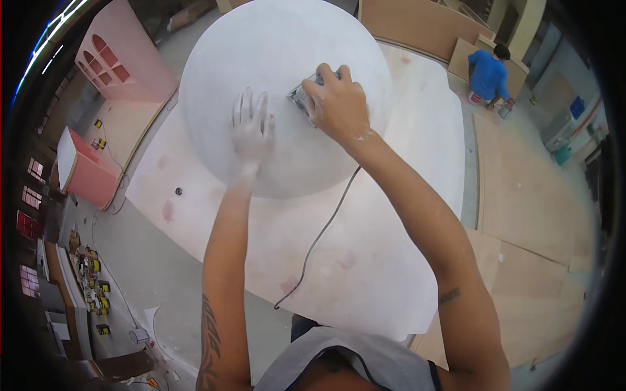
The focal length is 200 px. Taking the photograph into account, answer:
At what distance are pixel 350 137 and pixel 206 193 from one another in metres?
0.66

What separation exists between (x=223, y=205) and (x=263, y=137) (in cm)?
17.0

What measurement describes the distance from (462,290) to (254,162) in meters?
0.45

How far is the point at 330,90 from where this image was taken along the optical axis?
0.28m

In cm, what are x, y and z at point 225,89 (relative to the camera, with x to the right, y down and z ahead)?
(-19.9, -23.1, 40.2)

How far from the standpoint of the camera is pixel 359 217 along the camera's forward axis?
61.4 centimetres

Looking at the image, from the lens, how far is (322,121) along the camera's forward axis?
1.001 feet

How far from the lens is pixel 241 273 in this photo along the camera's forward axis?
0.31 m

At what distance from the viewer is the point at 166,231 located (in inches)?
27.61

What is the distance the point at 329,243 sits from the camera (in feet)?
2.04

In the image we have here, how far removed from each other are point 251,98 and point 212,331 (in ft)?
1.46

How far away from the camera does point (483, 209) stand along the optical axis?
1306mm

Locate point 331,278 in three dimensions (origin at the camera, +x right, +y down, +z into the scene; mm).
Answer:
(67, 292, 590)

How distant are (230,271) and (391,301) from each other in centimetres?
54.5

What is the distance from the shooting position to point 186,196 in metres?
0.73

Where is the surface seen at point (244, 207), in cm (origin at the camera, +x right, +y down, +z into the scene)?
(-12.9, 4.0, 37.9)

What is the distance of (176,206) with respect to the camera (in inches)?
28.46

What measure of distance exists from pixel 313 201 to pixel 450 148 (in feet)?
2.67
